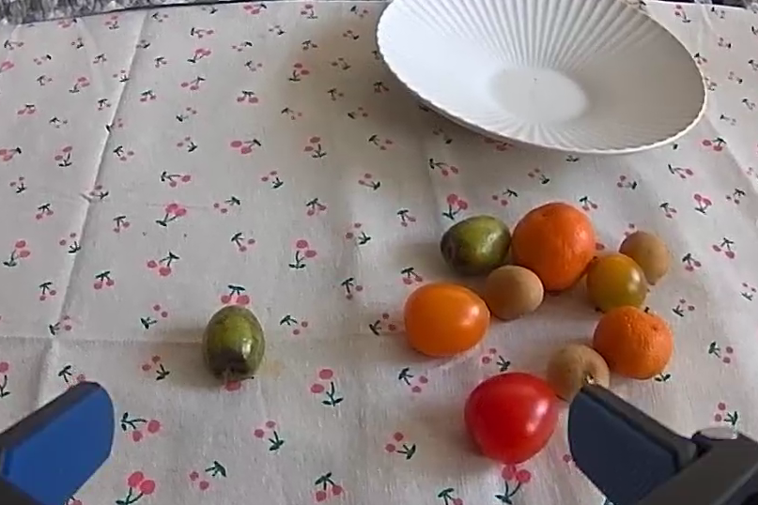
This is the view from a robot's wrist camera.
> If the cherry-print cloth near (x=55, y=210) were pushed to the right in the image, would it end up nearer the photo's centre?
[A] yes [B] no
A
> To reach the cherry-print cloth near (x=55, y=210) from the image centre, should the gripper move away from or towards the image's right edge?
[A] away from [B] towards
A
